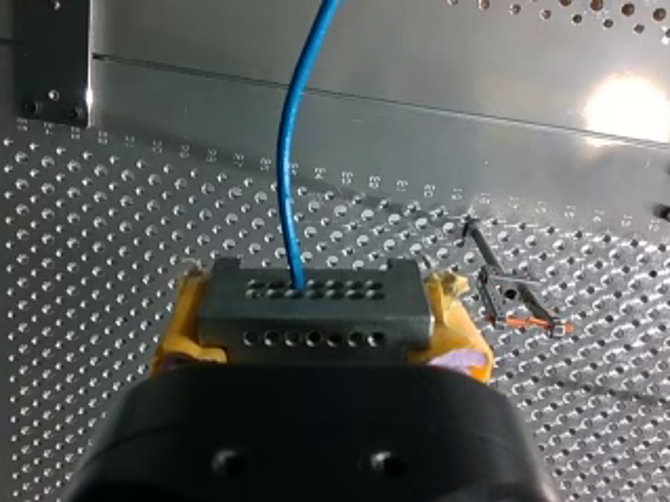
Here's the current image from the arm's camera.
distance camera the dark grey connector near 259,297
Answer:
around 4.8in
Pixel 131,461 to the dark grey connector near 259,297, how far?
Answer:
around 2.1in
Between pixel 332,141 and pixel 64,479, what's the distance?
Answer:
around 15.3in
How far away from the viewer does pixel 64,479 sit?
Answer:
around 21.9in
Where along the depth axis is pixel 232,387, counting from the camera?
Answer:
around 3.3in
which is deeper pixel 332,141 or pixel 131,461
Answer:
pixel 332,141
